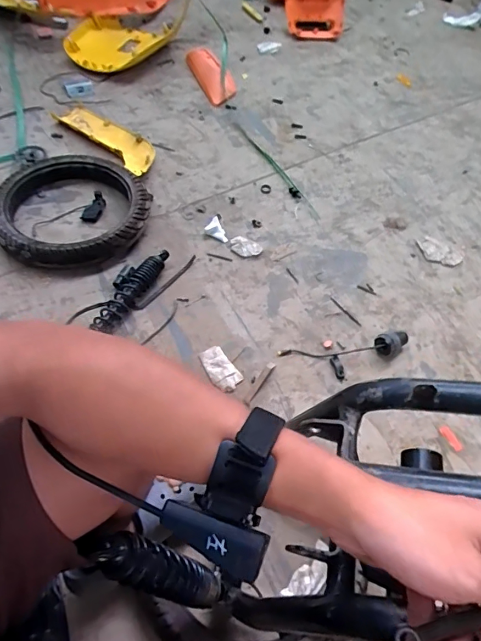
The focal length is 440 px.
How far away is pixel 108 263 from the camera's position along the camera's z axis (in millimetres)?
988

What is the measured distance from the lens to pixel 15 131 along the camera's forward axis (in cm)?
112.8

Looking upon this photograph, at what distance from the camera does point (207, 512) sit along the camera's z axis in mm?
282

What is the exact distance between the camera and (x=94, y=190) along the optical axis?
1.086 m

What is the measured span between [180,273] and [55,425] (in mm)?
745

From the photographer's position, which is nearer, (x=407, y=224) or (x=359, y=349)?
(x=359, y=349)

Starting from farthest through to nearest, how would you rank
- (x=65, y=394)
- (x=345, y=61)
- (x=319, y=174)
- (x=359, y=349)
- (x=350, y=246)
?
(x=345, y=61) > (x=319, y=174) > (x=350, y=246) > (x=359, y=349) > (x=65, y=394)

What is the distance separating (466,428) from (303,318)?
392mm

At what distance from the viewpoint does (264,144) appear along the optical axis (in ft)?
4.169

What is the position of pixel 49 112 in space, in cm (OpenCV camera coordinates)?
(-51.1, -55.6, 118.3)

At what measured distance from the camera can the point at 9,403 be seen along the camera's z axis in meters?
0.273

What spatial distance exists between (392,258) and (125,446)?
38.00 inches

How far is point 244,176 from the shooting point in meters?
1.191

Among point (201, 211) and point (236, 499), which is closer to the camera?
point (236, 499)

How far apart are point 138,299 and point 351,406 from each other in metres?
0.618

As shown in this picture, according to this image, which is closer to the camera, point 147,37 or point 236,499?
point 236,499

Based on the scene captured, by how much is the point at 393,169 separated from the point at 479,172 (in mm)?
273

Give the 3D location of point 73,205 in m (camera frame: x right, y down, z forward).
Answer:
(-0.399, -0.275, 1.055)

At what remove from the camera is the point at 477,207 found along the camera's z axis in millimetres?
1230

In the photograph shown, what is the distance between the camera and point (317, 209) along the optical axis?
1168 mm

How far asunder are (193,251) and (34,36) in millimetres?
866

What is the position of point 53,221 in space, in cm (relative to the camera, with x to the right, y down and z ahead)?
(-43.6, -23.1, 103.2)

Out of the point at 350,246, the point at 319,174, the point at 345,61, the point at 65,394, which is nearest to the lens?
the point at 65,394
